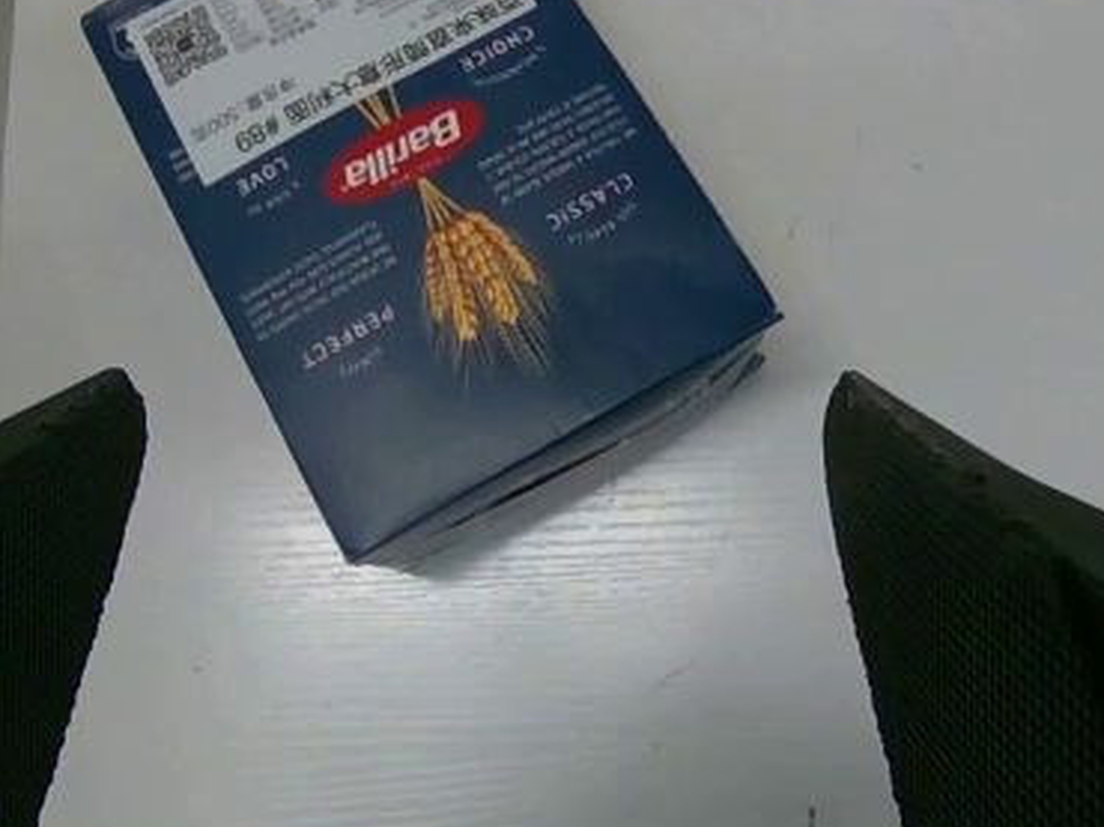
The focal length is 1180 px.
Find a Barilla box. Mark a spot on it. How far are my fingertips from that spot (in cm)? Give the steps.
Where the fingertips would meet: at (474, 387), depth ≈ 14.9 cm
Barilla box: at (484, 291), depth ≈ 32.8 cm
Ahead = object depth − fingertip depth = 32.8 − 14.9 = 17.9 cm
Right of the fingertips ≈ -0.4 cm
Down from the fingertips ≈ -0.7 cm
Distance = √(ahead² + right² + down²) = √(17.9² + (-0.4)² + (-0.7)²) = 17.9 cm
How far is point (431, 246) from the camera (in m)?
0.333
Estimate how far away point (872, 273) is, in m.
0.396
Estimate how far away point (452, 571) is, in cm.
38.2
